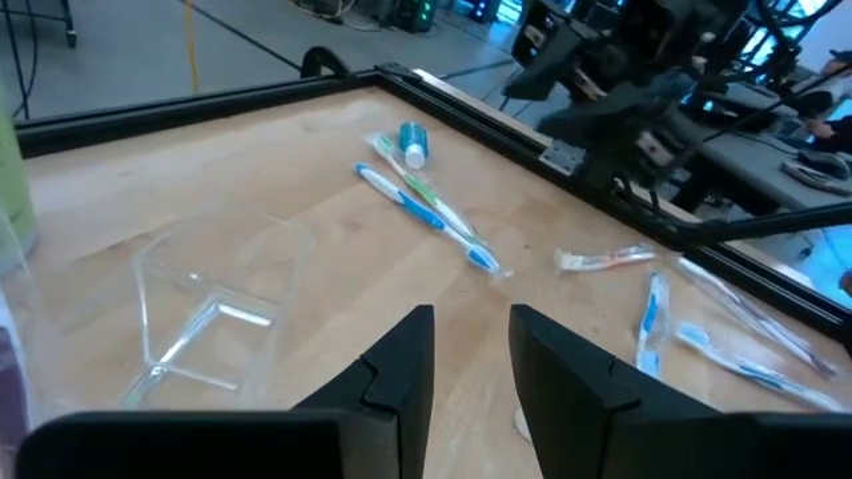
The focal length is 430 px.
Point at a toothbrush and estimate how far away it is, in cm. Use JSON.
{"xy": [481, 257], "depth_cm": 39.6}
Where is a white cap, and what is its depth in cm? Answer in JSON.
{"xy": [416, 157], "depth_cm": 49.4}
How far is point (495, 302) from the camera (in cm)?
36.7
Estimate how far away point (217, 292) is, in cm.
28.2
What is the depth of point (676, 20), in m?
0.297
